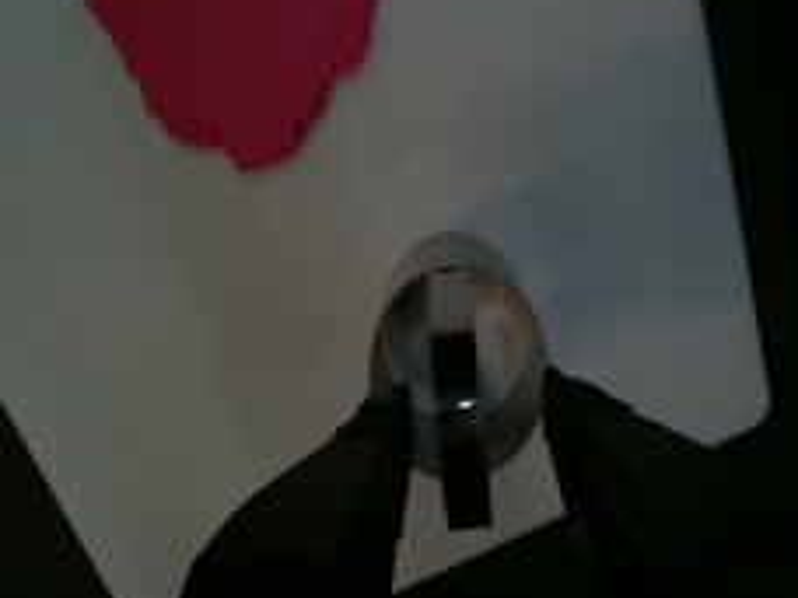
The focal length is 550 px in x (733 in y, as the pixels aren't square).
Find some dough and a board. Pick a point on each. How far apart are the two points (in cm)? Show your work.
Dough: at (239, 22), depth ~ 17.1 cm
Board: at (530, 106), depth ~ 18.1 cm
Gap across the image ~ 9.4 cm
Depth gap = 18.1 - 17.1 = 1.0 cm
Distance = sqrt(gap across the image**2 + depth gap**2) = sqrt(9.4**2 + 1.0**2) = 9.5 cm
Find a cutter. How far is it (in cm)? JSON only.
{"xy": [460, 344], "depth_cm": 13.7}
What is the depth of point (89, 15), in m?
0.170
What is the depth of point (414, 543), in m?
0.222
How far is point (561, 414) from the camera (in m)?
0.128
